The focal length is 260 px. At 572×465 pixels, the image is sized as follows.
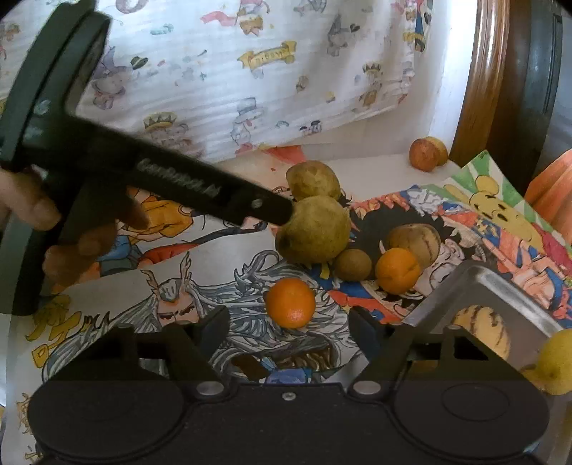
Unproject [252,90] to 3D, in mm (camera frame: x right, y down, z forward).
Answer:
(-41, -179, 268)

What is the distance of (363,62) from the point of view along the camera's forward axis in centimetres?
31.0

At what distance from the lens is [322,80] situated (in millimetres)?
314

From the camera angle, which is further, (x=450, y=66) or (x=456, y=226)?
(x=450, y=66)

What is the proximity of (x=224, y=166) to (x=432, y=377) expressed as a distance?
0.341m

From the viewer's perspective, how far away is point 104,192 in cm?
12.0

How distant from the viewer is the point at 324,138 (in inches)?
15.70

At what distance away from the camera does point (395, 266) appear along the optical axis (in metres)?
0.195

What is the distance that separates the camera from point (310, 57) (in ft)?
0.888

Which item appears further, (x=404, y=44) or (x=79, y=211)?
(x=404, y=44)

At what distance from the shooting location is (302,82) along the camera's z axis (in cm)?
29.7

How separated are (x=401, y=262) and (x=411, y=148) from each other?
360 mm

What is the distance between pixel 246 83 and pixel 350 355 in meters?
0.286

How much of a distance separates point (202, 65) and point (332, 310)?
0.268 m

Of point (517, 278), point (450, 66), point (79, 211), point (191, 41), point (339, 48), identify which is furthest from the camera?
point (450, 66)

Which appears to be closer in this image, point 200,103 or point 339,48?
point 200,103

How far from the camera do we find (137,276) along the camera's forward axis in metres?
0.192

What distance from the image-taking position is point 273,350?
0.159 meters

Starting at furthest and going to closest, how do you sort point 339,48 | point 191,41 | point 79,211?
point 339,48 → point 191,41 → point 79,211

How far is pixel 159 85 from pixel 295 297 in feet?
0.799

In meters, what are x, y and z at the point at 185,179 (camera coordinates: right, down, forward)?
(-0.043, -0.028, 0.104)

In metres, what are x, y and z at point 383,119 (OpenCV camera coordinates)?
(0.176, -0.235, 0.433)

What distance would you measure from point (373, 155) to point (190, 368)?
0.487 m
